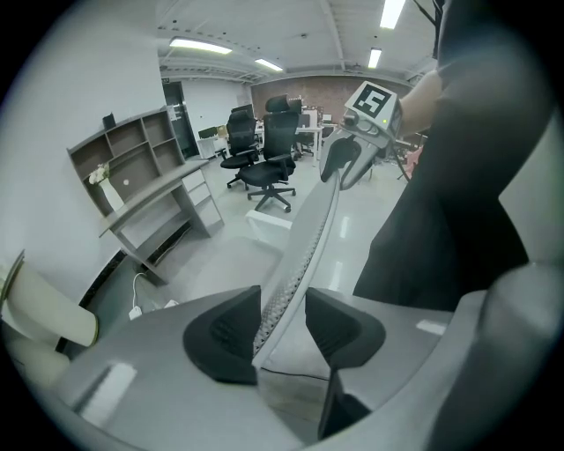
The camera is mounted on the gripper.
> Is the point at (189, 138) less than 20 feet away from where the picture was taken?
Yes
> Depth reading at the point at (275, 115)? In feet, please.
4.0 feet
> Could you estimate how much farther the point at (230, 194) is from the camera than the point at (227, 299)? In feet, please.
6.4 feet
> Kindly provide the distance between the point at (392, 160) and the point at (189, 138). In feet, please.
19.5 feet
